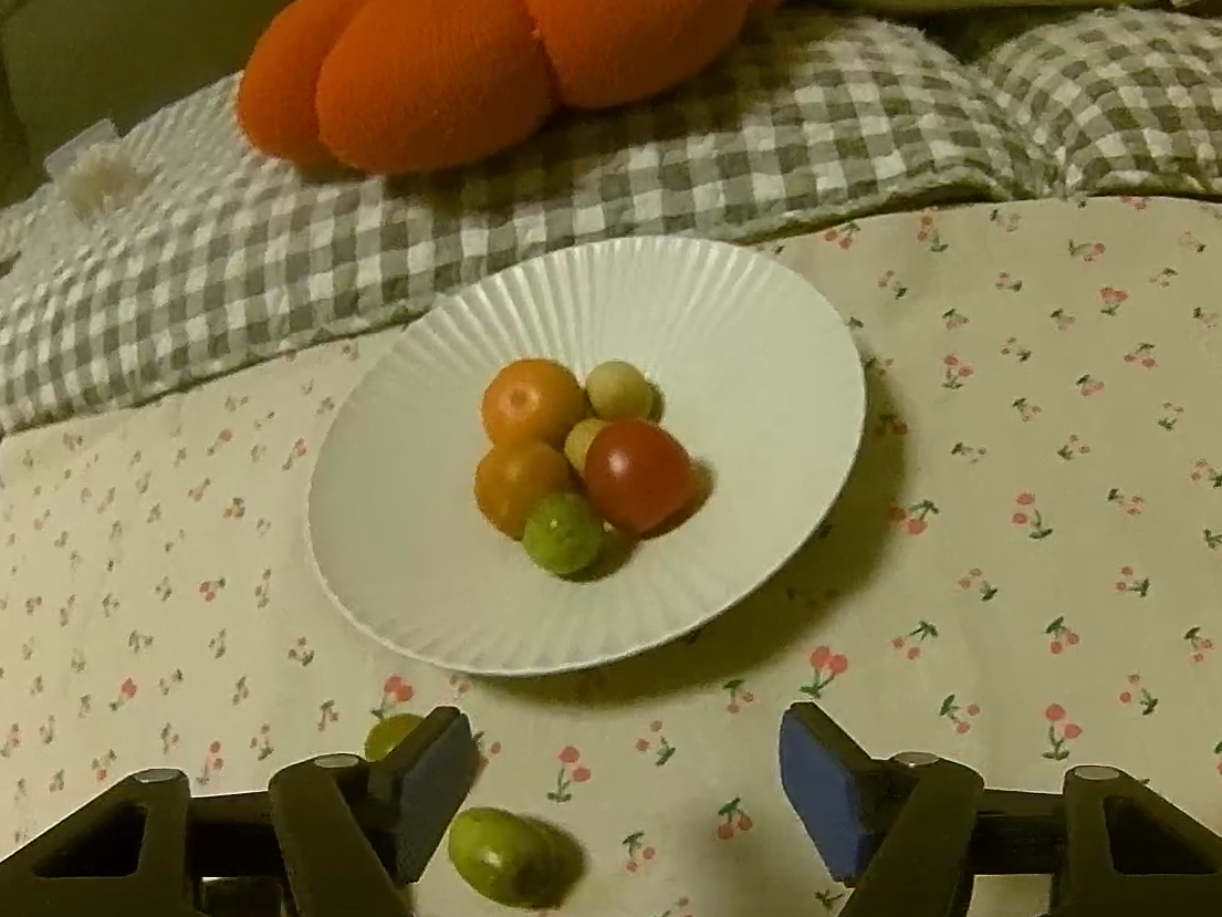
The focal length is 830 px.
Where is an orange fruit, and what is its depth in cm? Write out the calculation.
Position in the image: (536, 396)
Edges: (482, 399), (586, 405)
Size in the image = √((586 − 482)² + (405 − 399)²) = 104 px
True size ≈ 4.2 cm
Distance = focal length × true size ÷ size in the image = 830 × 4.2 ÷ 104 = 33.5 cm
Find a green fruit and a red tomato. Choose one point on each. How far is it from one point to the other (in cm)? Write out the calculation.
Green fruit: at (561, 535), depth ≈ 26.7 cm
Red tomato: at (635, 471), depth ≈ 27.8 cm
Offset across the image ≈ 3.2 cm
Depth offset = 27.8 − 26.7 = 1.1 cm
Distance = √(offset across the image² + depth offset²) = √(3.2² + 1.1²) = 3.4 cm
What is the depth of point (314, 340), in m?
0.435
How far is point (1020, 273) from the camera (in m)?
0.335
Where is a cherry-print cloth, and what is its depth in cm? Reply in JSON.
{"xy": [1126, 525], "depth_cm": 25.2}
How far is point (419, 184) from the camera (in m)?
0.429
